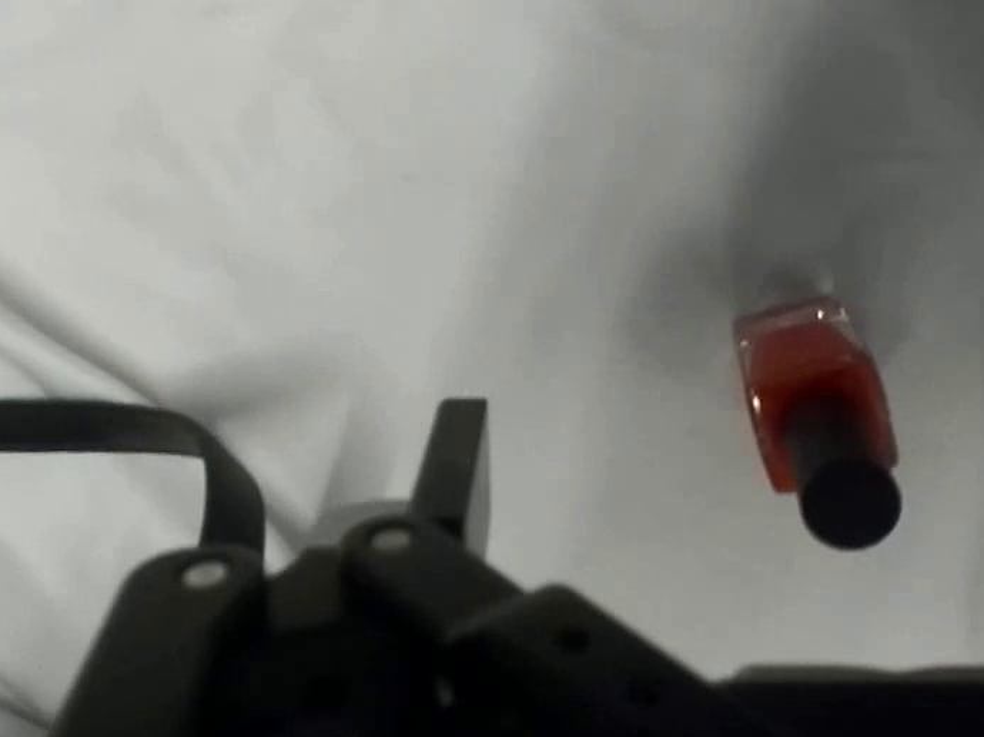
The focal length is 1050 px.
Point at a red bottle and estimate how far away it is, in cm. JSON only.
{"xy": [819, 411], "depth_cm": 21.2}
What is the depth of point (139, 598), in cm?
10.4
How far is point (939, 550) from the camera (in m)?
0.264
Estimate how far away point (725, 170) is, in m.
0.246
